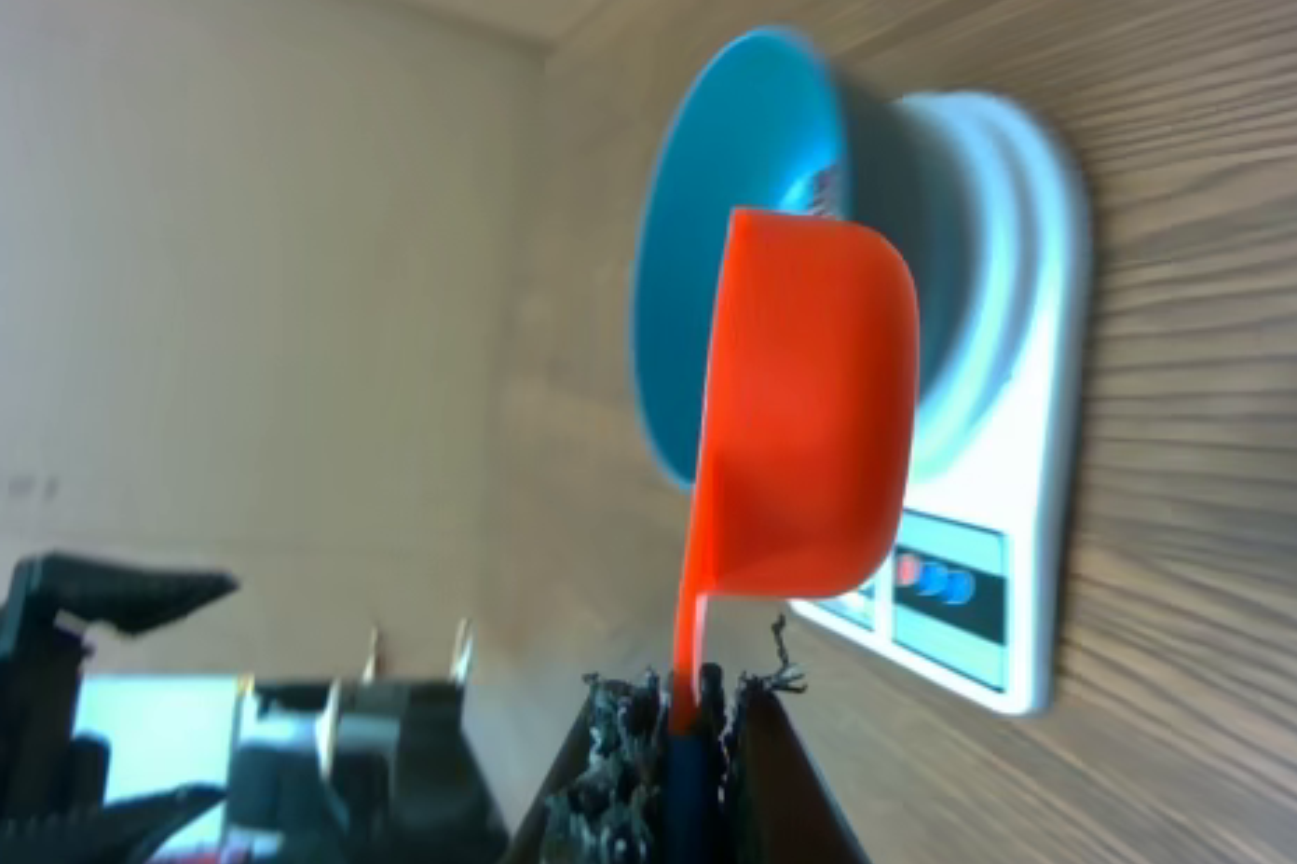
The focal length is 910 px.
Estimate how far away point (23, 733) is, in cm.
38.0
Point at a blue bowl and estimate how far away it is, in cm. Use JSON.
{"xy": [784, 138], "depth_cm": 37.8}
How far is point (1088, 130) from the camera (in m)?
0.316
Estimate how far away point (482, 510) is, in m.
1.091
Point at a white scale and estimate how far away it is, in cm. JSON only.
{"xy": [951, 610], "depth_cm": 32.6}
